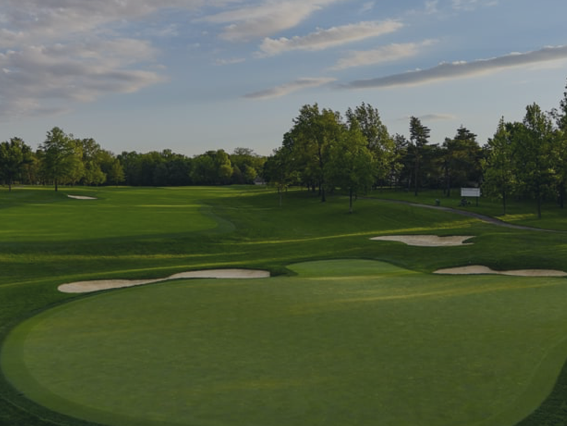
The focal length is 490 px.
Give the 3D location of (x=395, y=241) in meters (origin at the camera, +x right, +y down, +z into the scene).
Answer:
(7.75, 1.98, 33.40)

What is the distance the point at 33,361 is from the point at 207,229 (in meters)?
29.8

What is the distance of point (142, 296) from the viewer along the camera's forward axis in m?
17.5

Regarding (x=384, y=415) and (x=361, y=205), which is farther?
(x=361, y=205)

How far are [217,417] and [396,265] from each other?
18.6 metres

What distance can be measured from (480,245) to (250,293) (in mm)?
18373

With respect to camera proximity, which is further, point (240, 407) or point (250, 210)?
point (250, 210)

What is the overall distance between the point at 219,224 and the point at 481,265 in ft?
83.8

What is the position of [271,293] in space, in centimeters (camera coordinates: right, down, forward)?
(-39, 275, 1701)

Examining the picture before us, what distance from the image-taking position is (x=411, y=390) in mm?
8672

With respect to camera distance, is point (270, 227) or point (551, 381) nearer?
point (551, 381)

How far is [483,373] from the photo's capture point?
925 centimetres

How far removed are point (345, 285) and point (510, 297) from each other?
5747 mm

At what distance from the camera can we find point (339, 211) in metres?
59.9

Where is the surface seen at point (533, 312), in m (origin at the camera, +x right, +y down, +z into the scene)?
(7.06, 2.82, 13.48)

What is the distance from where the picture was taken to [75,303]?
56.0ft

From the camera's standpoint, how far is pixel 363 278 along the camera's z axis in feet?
65.5

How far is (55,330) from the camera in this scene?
13.7 metres

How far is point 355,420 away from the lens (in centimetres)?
773

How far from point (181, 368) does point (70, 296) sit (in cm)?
1002

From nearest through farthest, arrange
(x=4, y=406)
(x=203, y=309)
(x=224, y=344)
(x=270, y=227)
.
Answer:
(x=4, y=406), (x=224, y=344), (x=203, y=309), (x=270, y=227)

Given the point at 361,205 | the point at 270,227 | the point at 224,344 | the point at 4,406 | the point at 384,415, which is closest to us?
the point at 384,415

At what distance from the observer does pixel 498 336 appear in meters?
11.4
